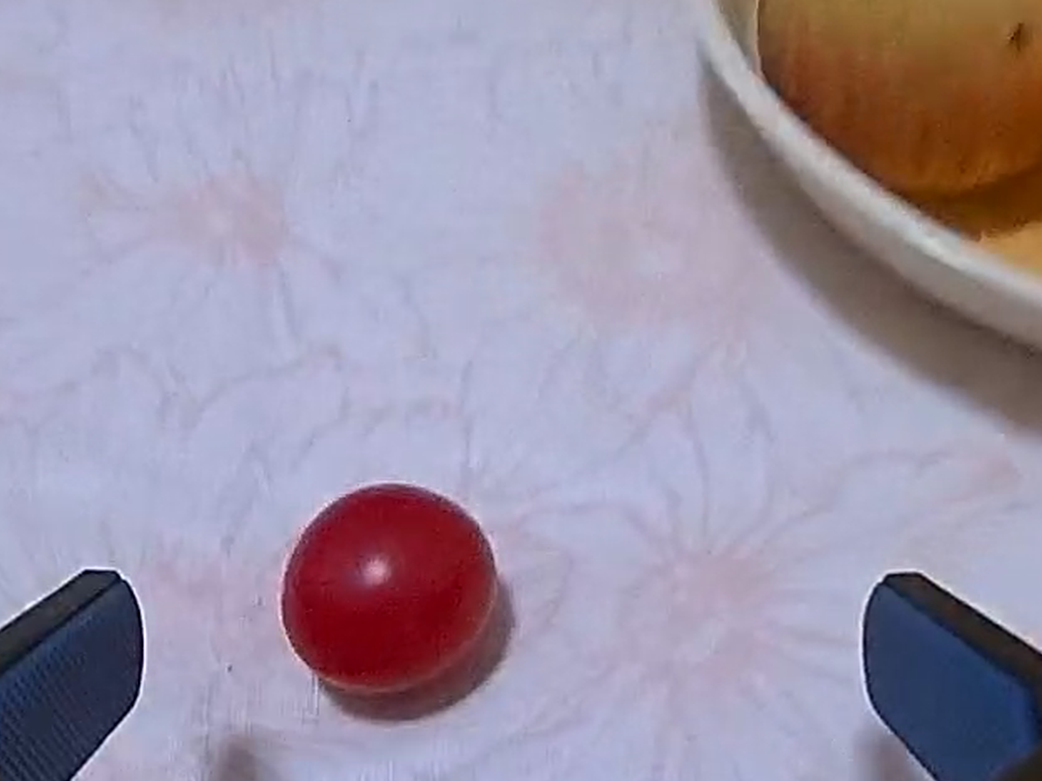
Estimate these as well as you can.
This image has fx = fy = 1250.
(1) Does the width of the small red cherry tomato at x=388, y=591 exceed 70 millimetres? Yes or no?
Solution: No
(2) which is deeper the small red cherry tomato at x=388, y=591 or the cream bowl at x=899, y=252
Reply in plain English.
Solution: In this photo, of the small red cherry tomato at x=388, y=591 and the cream bowl at x=899, y=252, the more distant one is the cream bowl.
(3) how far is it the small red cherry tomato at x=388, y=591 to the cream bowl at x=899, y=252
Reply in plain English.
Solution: The direct distance between the small red cherry tomato at x=388, y=591 and the cream bowl at x=899, y=252 works out to 0.105 metres.
